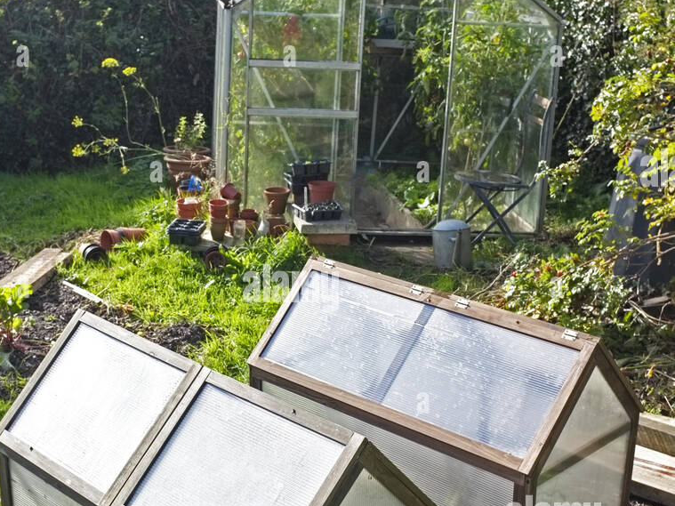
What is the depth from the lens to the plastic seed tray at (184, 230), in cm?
849.2
